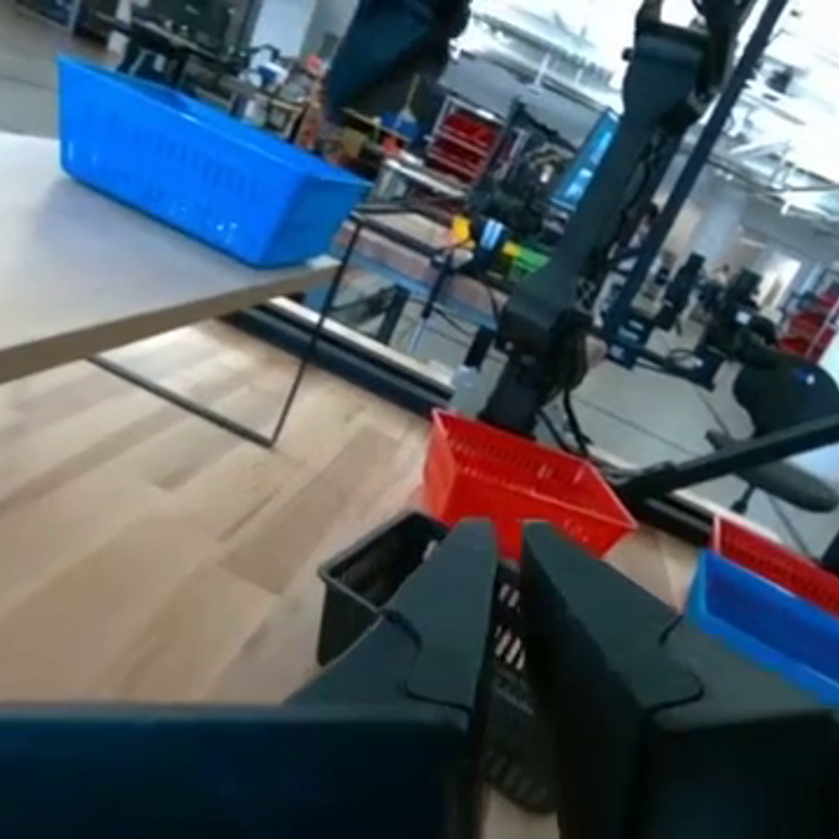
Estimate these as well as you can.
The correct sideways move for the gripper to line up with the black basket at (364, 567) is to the left.
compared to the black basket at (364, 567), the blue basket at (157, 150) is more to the left in this shot.
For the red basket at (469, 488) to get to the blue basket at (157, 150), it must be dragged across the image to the left.
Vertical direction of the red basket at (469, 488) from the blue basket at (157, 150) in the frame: down
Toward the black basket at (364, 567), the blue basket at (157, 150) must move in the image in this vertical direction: down.
